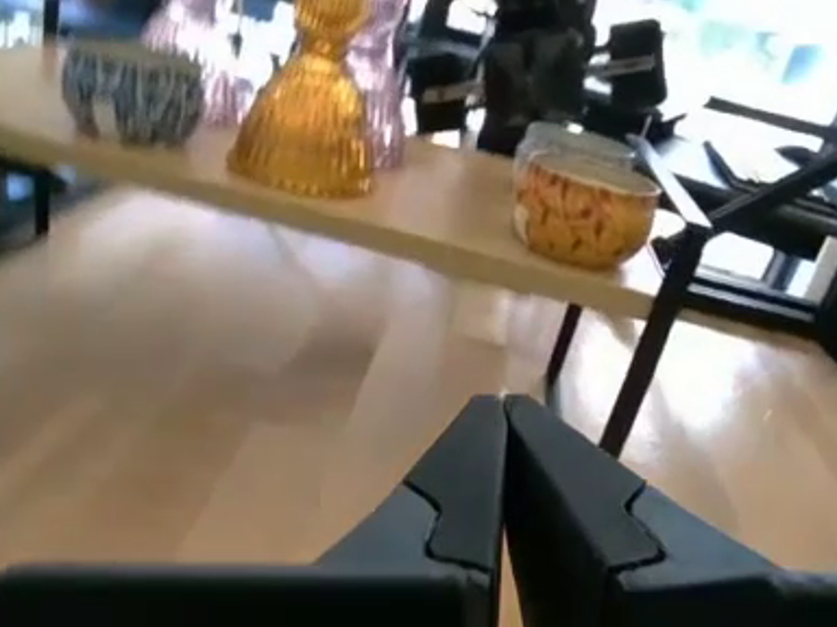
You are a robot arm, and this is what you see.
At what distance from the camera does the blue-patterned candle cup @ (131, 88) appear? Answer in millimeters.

301 millimeters or so.

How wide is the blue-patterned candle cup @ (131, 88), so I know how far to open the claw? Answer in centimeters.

5.8 centimeters wide.

